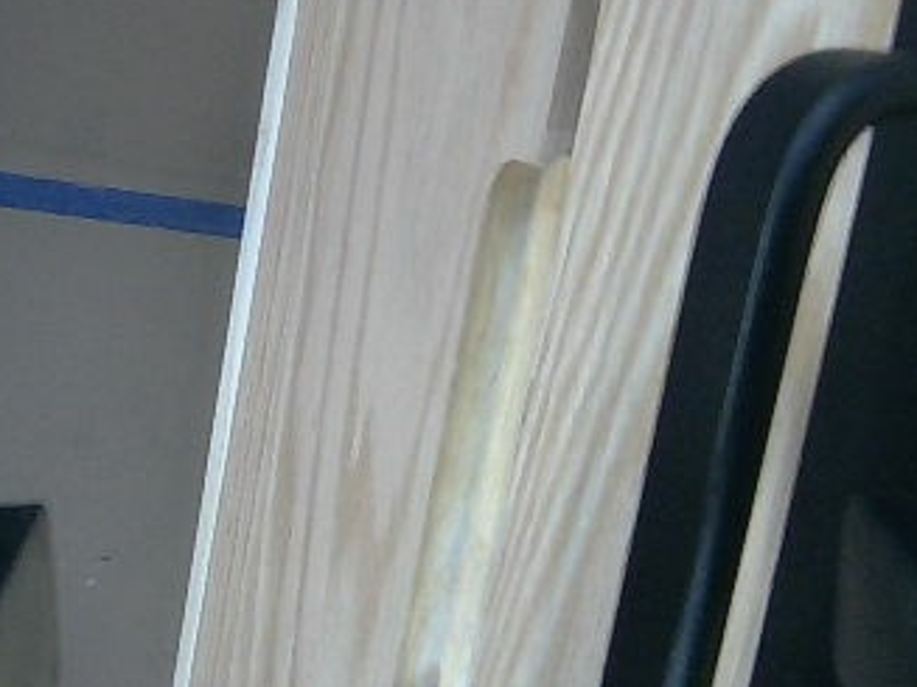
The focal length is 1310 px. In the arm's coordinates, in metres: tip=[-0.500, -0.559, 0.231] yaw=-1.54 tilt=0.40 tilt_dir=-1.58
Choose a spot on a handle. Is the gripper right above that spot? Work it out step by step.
Handle: at (747, 486)
Spot straight below the gripper: (81, 199)
Offset right in the picture ≈ 0.025 m
Offset up in the picture ≈ 0.012 m, ignoring height (the point only appears below the landing spot because of the viewpoint)
Picture right, in the arm's axes = (cos(yaw), sin(yaw)) = (cos(-1.54), sin(-1.54)) = (0.031, -1.000)
Picture up, in the arm's axes = (-sin(yaw), cos(yaw)) = (1.000, 0.031)
Move = offset right * picture right + offset up * picture up = 0.025 * (0.031, -1.000) + 0.012 * (1.000, 0.031) = (0.013, -0.025) m
Goal = tip + move = (-0.500, -0.559) + (0.013, -0.025) = (-0.487, -0.584) m
Length of the move = sqrt(0.013^2 + (-0.025)^2) = 0.028 m
Lined up (within 0.02 m)? 0.028 >= 0.02, so no
